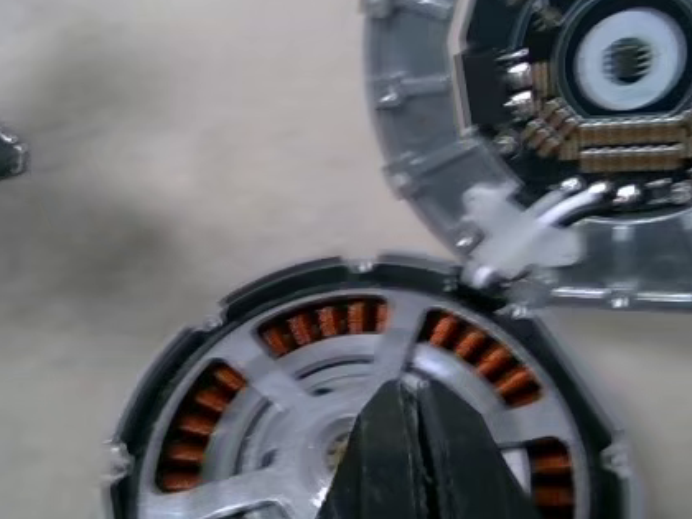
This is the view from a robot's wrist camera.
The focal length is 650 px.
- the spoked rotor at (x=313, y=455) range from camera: 10.4 centimetres
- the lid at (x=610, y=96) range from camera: 11.0 centimetres
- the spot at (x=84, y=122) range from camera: 17.9 centimetres
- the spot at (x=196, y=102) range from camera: 17.8 centimetres
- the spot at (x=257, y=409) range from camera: 11.1 centimetres
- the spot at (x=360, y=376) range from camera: 11.1 centimetres
